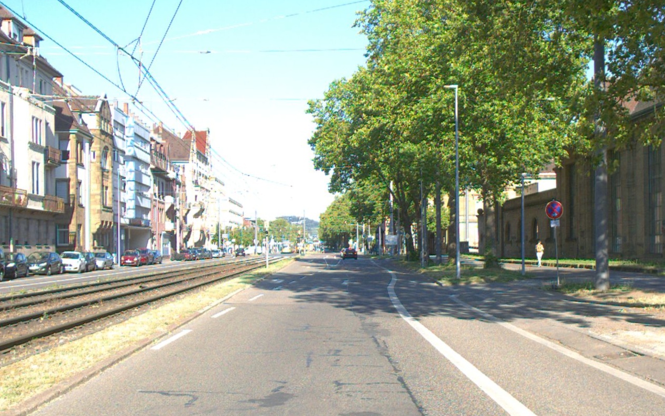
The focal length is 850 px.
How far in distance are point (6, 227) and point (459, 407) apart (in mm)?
57888

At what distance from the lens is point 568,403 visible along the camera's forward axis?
28.1 feet

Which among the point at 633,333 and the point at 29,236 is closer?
the point at 633,333

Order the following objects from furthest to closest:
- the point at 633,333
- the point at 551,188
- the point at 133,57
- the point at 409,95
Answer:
the point at 551,188 → the point at 409,95 → the point at 133,57 → the point at 633,333

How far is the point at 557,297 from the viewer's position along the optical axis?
24.6 metres

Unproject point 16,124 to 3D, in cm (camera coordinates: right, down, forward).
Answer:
(-2298, -576, 6244)

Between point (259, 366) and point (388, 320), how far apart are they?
7.82 metres

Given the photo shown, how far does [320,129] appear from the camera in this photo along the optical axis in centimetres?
7587

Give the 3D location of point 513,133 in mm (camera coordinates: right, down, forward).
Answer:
(8975, -3520, 42002)

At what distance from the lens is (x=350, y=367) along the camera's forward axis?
436 inches

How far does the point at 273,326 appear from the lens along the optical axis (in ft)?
54.7

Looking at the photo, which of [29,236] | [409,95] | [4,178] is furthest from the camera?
[29,236]

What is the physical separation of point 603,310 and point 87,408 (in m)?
14.8

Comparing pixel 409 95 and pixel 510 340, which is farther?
pixel 409 95

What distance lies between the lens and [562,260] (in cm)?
5435

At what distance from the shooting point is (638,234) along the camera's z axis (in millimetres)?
48745

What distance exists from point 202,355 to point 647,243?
1581 inches

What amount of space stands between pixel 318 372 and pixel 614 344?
588 centimetres

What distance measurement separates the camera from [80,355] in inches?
455

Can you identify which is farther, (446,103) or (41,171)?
(41,171)

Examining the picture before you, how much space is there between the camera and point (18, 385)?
915 cm

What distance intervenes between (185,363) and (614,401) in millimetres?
5485

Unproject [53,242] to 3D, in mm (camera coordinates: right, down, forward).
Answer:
(-23142, 2726, 70792)
